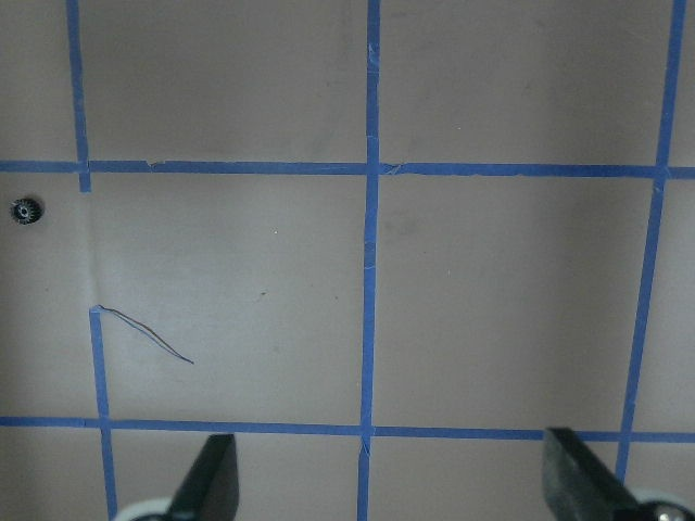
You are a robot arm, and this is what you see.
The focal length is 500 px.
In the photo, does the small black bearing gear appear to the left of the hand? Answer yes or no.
yes
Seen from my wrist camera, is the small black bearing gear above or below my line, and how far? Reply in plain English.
Target offset 7.5 centimetres up.
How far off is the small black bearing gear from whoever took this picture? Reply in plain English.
That's 43.0 centimetres.
